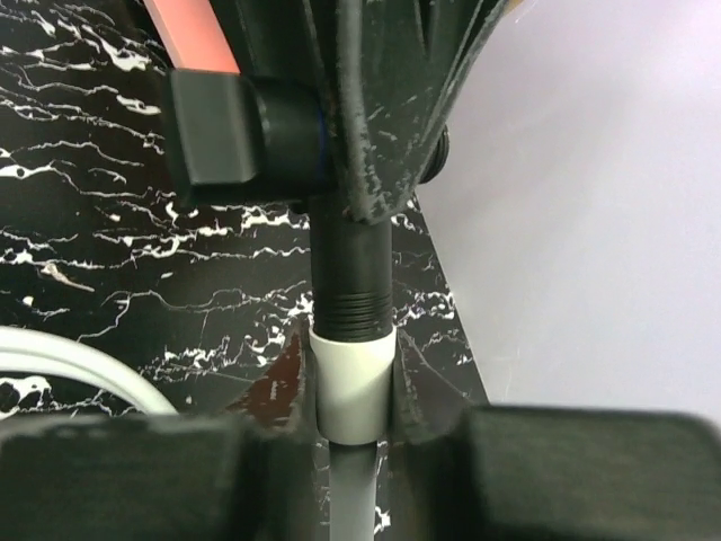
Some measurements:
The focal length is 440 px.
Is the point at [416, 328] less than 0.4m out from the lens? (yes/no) no
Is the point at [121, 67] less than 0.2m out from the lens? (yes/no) no
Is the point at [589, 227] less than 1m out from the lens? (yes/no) yes
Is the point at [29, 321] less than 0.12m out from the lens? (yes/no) no
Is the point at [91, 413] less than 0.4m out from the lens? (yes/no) yes
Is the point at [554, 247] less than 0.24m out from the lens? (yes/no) no
